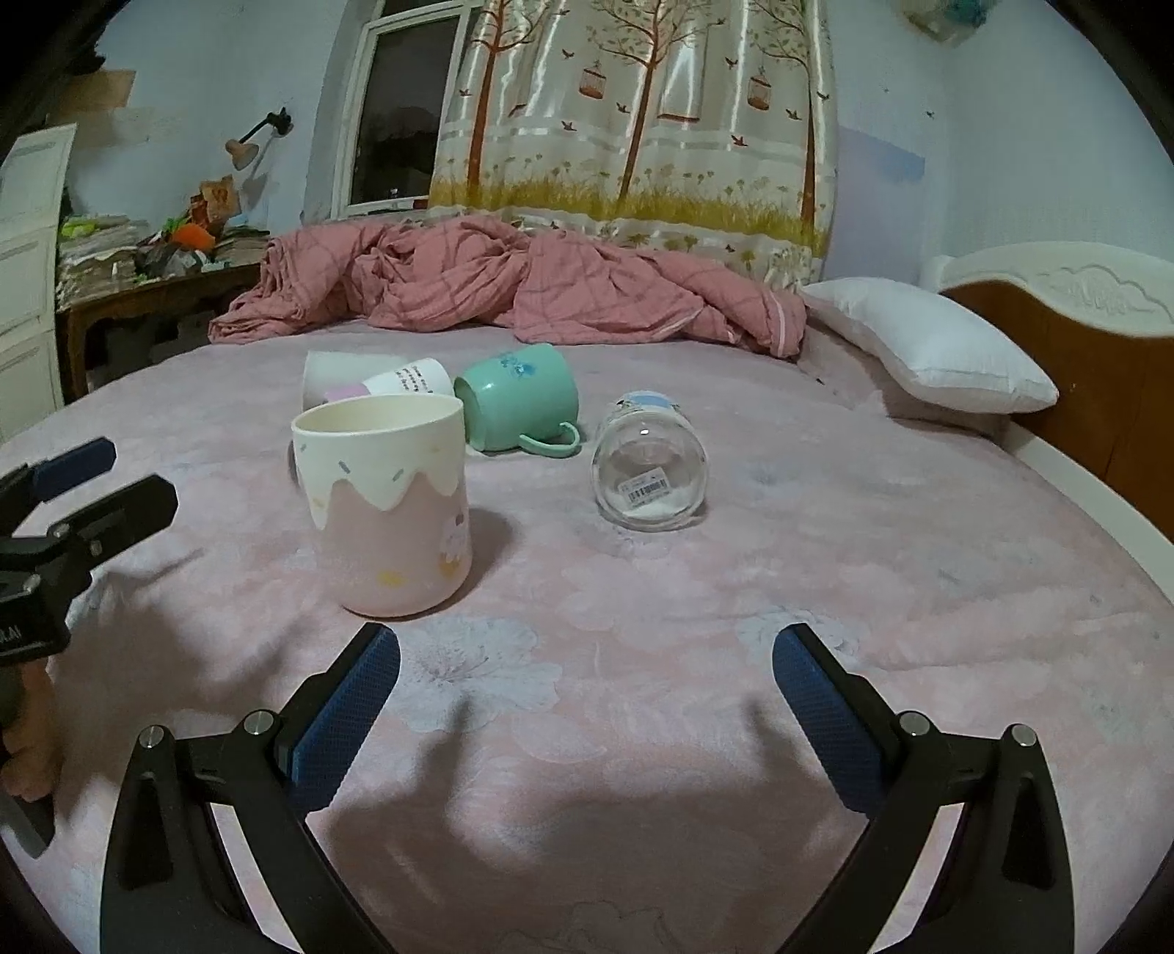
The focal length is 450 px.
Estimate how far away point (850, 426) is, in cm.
59.7
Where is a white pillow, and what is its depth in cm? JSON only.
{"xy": [952, 359], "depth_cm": 55.1}
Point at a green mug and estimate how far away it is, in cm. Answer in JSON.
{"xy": [519, 398], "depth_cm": 37.5}
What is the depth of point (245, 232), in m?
1.126
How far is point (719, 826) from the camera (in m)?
0.115
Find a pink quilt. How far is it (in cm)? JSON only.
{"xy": [585, 766], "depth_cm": 13.8}
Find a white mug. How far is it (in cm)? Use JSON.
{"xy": [381, 461], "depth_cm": 16.4}
